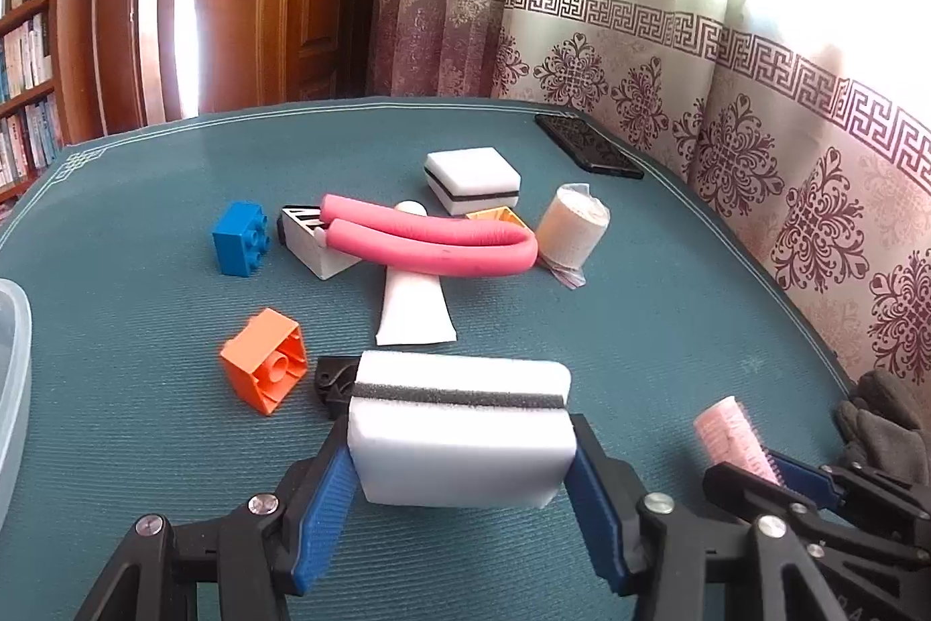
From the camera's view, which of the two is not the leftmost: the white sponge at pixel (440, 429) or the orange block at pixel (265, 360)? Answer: The white sponge.
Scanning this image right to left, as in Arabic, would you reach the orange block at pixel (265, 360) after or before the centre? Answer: After.
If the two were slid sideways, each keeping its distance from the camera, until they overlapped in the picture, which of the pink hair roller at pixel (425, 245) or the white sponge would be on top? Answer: The white sponge.
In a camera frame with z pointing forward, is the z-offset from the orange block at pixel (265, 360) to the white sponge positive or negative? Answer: Negative.
